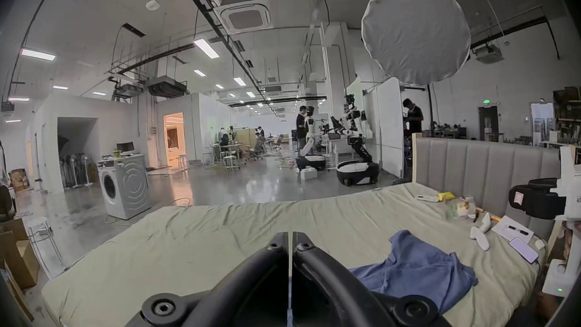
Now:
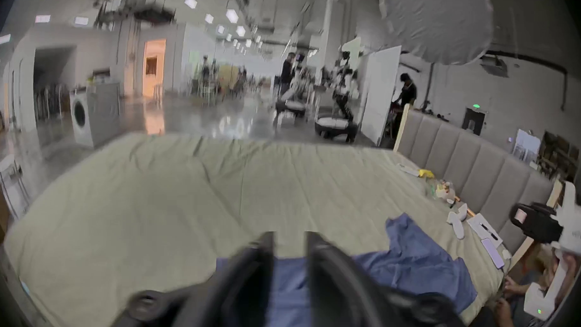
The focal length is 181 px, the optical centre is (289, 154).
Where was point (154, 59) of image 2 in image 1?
[174, 131]
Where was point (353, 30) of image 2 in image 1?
[353, 70]
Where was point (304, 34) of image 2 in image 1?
[310, 85]
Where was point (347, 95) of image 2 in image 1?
[360, 137]
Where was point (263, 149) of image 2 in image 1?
[287, 210]
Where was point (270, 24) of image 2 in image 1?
[276, 82]
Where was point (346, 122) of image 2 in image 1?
[365, 165]
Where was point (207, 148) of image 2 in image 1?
[236, 217]
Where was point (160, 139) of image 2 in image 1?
[192, 211]
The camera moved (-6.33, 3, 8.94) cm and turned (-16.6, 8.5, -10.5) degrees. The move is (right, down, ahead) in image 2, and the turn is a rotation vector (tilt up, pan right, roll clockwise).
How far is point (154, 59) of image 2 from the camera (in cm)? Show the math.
Match in image 1: (174, 131)
Lens distortion: too large to triangulate
Depth ≈ 501.5 cm
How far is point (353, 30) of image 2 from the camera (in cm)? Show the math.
Match in image 1: (353, 70)
Lens distortion: too large to triangulate
Depth ≈ 502.6 cm
